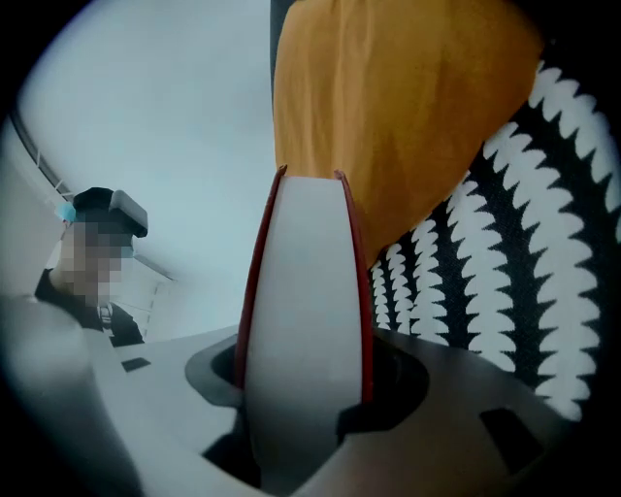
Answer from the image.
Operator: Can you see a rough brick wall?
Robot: no
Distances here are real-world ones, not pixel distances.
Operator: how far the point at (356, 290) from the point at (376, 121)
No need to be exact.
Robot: 127 mm
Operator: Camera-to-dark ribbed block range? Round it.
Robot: I can't answer that: there isn't a dark ribbed block in the photo.
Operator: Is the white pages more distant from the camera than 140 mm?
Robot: no
